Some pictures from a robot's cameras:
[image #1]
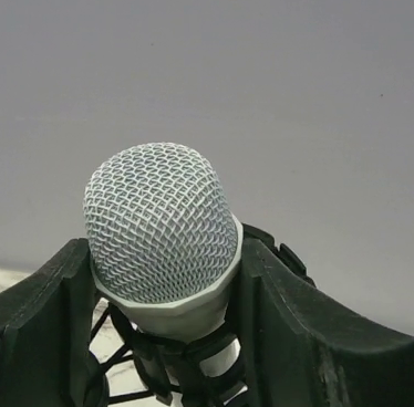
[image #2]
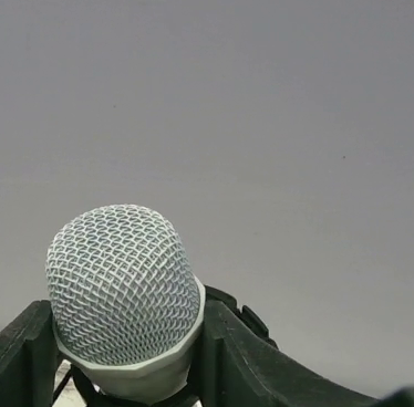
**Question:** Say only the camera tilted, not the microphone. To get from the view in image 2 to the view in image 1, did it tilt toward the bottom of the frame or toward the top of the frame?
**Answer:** toward the bottom of the frame

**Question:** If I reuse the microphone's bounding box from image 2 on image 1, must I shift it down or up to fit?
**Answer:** up

